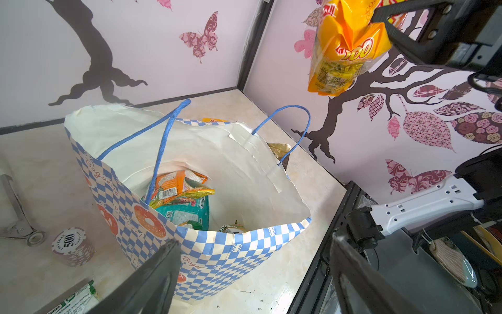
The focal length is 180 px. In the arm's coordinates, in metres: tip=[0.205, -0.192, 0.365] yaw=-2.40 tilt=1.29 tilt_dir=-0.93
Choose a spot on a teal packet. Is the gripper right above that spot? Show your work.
Teal packet: at (187, 214)
Where the gripper would land: below the image
Error right in the image ≈ -0.049 m
Error up in the image ≈ 0.167 m
Image right, in the arm's axes = (cos(yaw), sin(yaw)) = (cos(-2.40), sin(-2.40)) = (-0.737, -0.675)
Image up, in the arm's axes = (-sin(yaw), cos(yaw)) = (0.675, -0.737)
Move = error right × image right + error up × image up = -0.049 × (-0.737, -0.675) + 0.167 × (0.675, -0.737) = (0.149, -0.090) m
New position = tip + move = (0.205, -0.192) + (0.149, -0.090) = (0.354, -0.282) m
Distance to move = √(0.149² + (-0.090)²) = 0.174 m
Lined up (within 0.02 m)? 0.174 ≥ 0.02, so no
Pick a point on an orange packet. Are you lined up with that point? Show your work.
Orange packet: at (177, 187)
Where the gripper would land: below the image
Error right in the image ≈ -0.082 m
Error up in the image ≈ 0.188 m
Image right, in the arm's axes = (cos(yaw), sin(yaw)) = (cos(-2.40), sin(-2.40)) = (-0.737, -0.675)
Image up, in the arm's axes = (-sin(yaw), cos(yaw)) = (0.675, -0.737)
Move = error right × image right + error up × image up = -0.082 × (-0.737, -0.675) + 0.188 × (0.675, -0.737) = (0.187, -0.083) m
New position = tip + move = (0.205, -0.192) + (0.187, -0.083) = (0.392, -0.275) m
Distance to move = √(0.187² + (-0.083)²) = 0.205 m
Lined up (within 0.02 m)? 0.205 ≥ 0.02, so no
